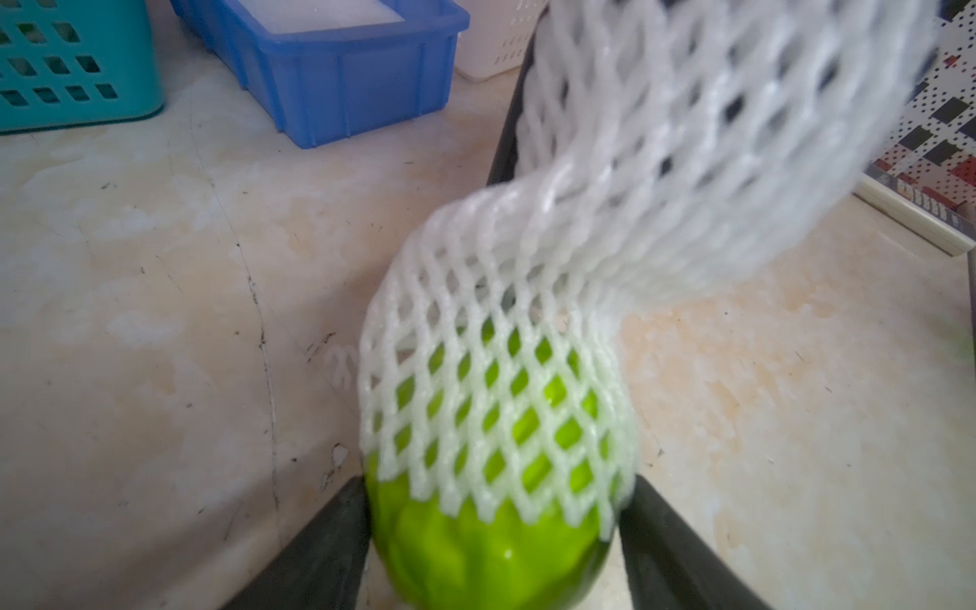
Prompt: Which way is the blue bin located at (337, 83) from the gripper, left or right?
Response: From what I can see, left.

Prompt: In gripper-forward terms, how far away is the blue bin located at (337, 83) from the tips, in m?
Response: Roughly 0.162 metres ahead of the tips.

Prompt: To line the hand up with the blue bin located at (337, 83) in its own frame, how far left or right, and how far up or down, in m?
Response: Move the gripper 0.088 metres to the left and 0.103 metres up.

